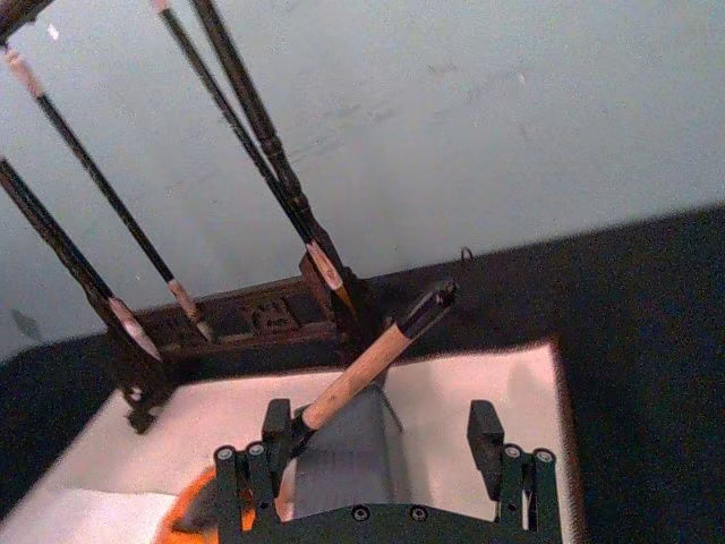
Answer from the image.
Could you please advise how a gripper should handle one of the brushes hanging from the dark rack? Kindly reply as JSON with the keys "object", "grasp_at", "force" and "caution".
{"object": "hanging brush", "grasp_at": "the middle of the handle", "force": "gentle", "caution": "avoid squeezing the bristles or knocking the rack"}
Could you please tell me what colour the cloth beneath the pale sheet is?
The cloth beneath the pale sheet is black.
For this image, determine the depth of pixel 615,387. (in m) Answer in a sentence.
The distance from the camera to pixel 615,387 is 0.28 m.
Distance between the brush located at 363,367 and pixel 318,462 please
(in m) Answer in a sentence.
Measured in 3D, the distance from the brush located at 363,367 to pixel 318,462 is 0.07 m.
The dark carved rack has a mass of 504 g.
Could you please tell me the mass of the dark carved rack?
504 g
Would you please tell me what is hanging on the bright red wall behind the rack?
The wall behind the rack is actually a pale bluish grey rather than bright red, and nothing appears to be hung on it.
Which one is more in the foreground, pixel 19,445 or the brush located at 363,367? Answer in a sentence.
Comparing pixel 19,445 and the brush located at 363,367, the smaller distance from the camera belongs to the brush located at 363,367.
